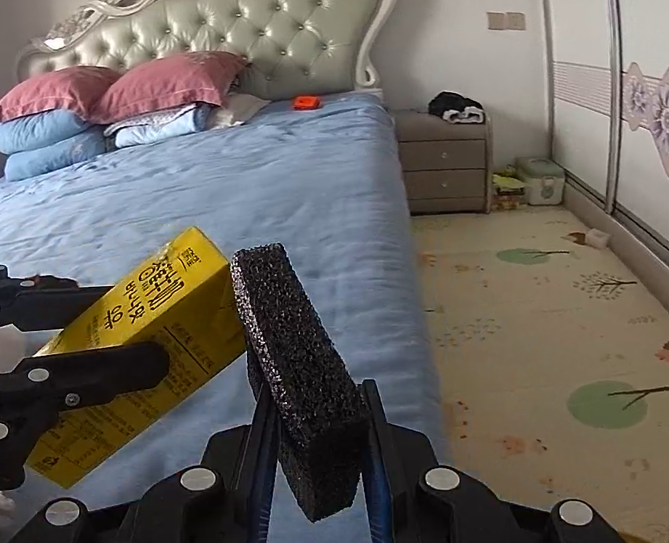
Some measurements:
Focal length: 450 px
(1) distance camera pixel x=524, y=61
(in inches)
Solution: 75 inches
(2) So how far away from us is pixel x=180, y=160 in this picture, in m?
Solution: 1.13 meters
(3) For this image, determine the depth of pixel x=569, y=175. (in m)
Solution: 1.89 meters
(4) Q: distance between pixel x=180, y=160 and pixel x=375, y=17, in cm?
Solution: 123 centimeters
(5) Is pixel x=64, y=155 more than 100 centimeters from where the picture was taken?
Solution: yep
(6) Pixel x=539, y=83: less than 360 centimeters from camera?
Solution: yep
